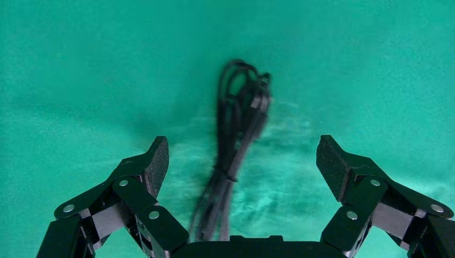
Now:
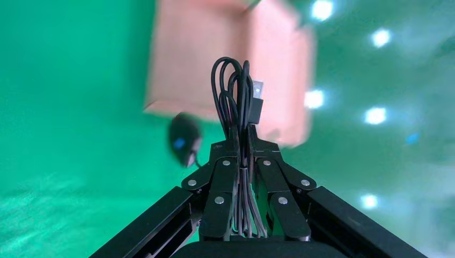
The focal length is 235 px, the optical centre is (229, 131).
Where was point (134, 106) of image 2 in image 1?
out of view
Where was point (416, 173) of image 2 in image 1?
out of view
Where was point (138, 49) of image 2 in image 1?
out of view
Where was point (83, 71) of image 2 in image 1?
out of view
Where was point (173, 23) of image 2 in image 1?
out of view
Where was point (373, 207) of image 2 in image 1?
out of view
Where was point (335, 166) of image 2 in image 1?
out of view
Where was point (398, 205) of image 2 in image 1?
out of view
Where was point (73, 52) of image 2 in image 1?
out of view
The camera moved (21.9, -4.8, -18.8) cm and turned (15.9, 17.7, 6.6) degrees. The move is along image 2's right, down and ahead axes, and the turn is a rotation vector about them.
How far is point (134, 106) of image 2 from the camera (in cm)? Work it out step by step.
Same point in image 1: out of view, so can't triangulate
Depth by eye ≈ 37.6 cm
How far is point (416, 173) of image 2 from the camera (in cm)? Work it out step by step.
Same point in image 1: out of view, so can't triangulate
Depth by eye ≈ 77.3 cm
